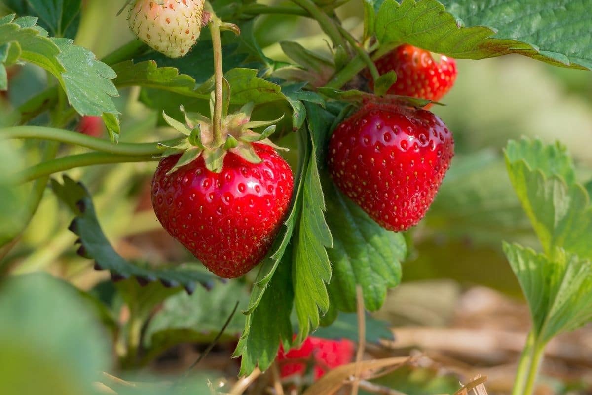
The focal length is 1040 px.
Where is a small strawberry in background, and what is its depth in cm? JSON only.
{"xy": [391, 162], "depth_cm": 27.4}
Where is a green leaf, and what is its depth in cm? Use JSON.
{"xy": [278, 281], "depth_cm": 27.7}
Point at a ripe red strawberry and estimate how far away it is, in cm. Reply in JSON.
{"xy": [224, 192], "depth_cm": 25.4}
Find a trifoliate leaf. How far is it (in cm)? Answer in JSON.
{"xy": [311, 235], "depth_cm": 24.9}
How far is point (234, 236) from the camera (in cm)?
25.7
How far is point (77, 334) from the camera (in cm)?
15.8
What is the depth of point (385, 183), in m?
0.274
